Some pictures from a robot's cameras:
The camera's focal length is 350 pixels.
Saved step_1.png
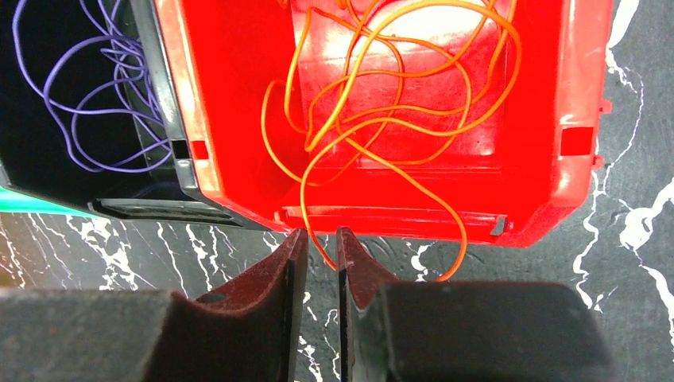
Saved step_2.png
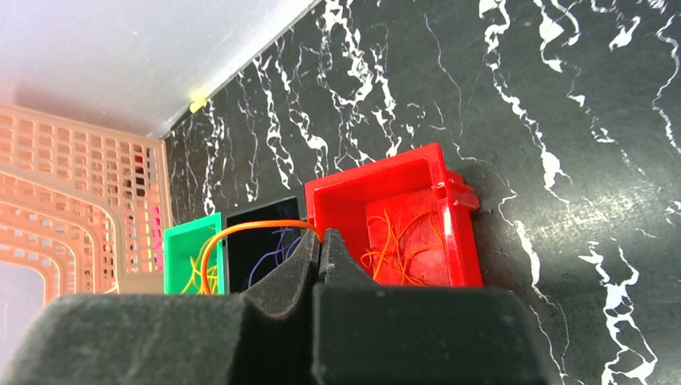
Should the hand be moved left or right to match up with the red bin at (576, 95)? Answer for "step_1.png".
Right.

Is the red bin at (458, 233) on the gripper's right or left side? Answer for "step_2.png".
Right.

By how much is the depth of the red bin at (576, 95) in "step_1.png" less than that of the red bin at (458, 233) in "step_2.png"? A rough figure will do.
141 mm.

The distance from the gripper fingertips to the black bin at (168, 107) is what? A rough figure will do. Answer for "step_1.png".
76 mm.

